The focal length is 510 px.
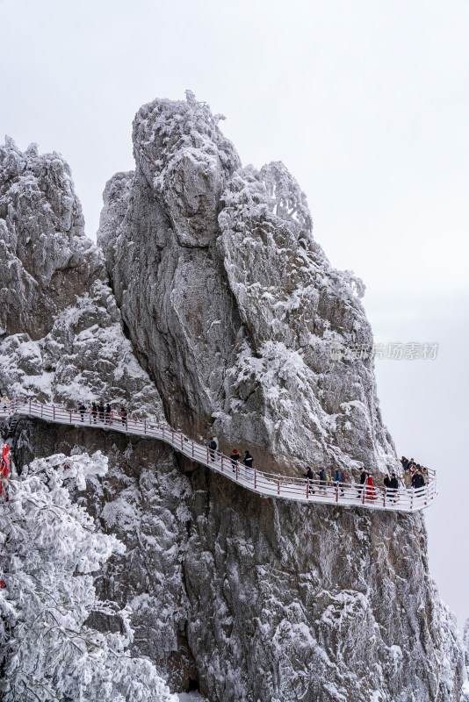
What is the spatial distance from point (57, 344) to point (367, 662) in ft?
75.7

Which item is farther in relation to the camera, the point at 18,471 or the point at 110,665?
the point at 18,471

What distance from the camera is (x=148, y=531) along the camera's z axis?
27391mm

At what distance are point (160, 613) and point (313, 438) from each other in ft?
40.7

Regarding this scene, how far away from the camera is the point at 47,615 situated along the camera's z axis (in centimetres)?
1115

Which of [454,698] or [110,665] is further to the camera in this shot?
[454,698]

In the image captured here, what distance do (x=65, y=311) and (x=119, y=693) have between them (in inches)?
927

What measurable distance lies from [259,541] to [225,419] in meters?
5.90

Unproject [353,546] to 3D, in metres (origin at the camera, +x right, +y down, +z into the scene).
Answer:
(5.41, 8.89, 23.36)

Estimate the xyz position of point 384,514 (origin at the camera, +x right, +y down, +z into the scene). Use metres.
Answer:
(7.03, 7.69, 24.09)

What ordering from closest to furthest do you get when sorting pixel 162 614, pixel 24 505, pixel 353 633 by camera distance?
pixel 24 505
pixel 353 633
pixel 162 614

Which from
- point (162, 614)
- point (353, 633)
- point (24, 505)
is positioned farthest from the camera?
point (162, 614)

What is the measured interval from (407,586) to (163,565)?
12.2 meters

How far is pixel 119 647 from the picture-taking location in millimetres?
12633

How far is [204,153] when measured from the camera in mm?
27906

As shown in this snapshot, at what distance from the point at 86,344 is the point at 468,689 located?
27.5m

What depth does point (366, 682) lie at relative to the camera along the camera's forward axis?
2208cm

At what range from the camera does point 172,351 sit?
93.6 ft

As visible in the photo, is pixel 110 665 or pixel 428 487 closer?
pixel 110 665

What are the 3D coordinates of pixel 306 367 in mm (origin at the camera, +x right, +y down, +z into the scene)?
(3556, 797, 25203)

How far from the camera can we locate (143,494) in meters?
27.9

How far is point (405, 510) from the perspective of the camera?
874 inches

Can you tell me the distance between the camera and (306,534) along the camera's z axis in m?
23.1
